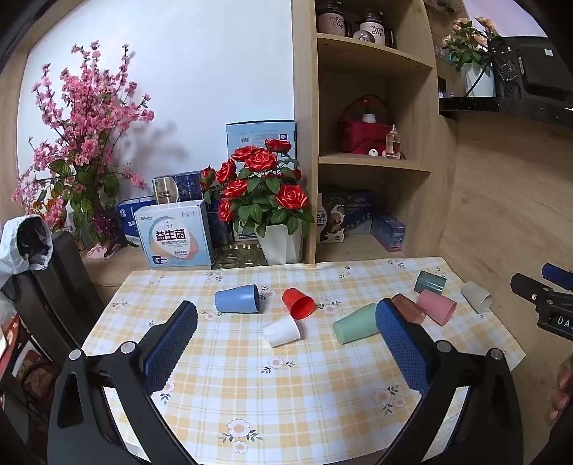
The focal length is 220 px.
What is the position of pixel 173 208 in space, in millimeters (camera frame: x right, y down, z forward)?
(-380, -100, 685)

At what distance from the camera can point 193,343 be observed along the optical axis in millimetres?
438

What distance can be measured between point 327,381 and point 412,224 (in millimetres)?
663

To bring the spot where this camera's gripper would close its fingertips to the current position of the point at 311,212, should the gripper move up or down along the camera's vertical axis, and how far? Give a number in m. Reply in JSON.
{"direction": "up", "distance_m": 0.107}

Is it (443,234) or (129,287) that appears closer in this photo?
(129,287)

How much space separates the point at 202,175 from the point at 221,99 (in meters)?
0.405

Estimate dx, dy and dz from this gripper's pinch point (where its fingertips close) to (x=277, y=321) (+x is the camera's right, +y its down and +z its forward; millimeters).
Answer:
(-15, 144, 314)

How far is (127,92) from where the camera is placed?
26.47 inches

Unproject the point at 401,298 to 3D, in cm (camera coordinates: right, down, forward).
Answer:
(28.8, 15.0, 47.6)

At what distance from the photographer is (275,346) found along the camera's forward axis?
0.444m

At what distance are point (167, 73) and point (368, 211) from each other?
1.140 m

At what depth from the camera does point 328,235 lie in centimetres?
91.2

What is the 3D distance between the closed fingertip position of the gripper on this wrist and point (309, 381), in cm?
33.9

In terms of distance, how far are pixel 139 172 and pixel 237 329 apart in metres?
0.891

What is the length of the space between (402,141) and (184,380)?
1.040m

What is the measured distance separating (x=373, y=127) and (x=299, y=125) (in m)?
0.282

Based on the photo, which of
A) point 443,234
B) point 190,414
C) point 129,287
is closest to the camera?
point 190,414

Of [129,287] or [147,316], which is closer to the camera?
[147,316]

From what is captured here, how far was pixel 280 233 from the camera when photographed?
65.8 cm

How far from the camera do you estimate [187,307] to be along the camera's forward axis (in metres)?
0.096

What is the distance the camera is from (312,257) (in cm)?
70.6

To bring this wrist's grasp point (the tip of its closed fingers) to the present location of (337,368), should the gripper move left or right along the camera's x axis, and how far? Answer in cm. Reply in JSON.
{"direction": "right", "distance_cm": 10.8}

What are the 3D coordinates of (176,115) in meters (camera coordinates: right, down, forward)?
(-0.484, -0.542, 0.785)

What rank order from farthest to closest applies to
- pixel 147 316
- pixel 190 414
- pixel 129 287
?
pixel 129 287
pixel 147 316
pixel 190 414

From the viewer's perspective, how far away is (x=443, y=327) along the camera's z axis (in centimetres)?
43.4

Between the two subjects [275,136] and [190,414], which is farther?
[275,136]

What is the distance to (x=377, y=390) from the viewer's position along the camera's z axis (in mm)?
323
